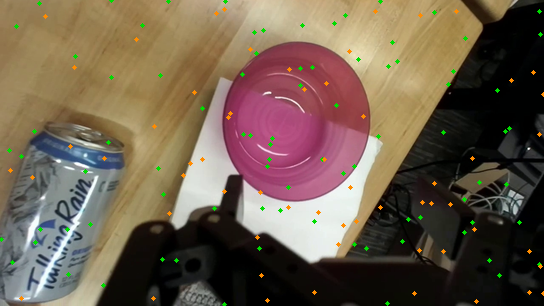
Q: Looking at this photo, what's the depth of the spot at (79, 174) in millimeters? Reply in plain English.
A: The camera is 206 mm from the spot at (79, 174).
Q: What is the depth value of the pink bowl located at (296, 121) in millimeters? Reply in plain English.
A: That's 273 mm.
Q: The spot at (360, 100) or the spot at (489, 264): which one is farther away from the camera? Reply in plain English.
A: The spot at (360, 100) sits farther back.
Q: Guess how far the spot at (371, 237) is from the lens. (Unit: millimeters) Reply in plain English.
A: Around 1523 mm.
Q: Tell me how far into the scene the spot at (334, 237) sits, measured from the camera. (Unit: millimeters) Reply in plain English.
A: Roughly 307 mm from the viewpoint.
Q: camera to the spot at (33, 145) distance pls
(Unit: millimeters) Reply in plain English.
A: Its depth is about 203 mm.
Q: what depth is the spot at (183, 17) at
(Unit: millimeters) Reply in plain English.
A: 266 mm or so.
